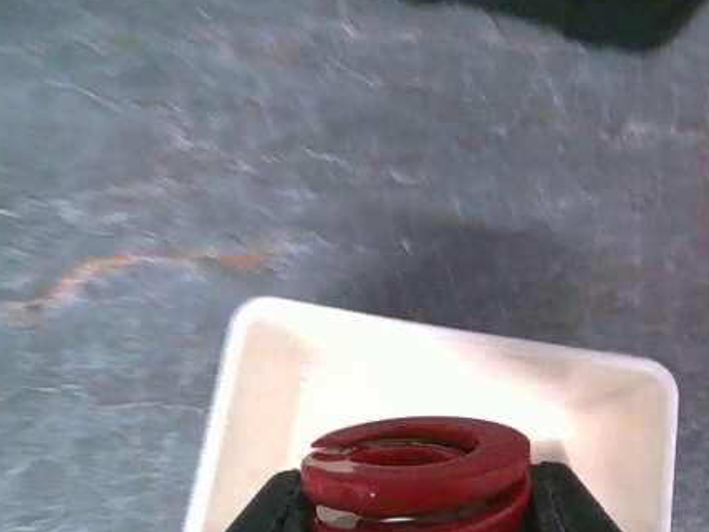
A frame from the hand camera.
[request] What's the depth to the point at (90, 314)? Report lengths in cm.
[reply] 23.2 centimetres
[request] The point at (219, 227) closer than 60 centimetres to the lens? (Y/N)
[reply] Y
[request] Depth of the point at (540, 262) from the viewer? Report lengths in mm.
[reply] 232 millimetres
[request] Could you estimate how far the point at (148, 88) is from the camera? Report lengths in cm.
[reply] 25.6 centimetres
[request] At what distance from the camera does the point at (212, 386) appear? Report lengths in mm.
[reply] 223 millimetres
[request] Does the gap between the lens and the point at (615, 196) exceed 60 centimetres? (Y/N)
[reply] N
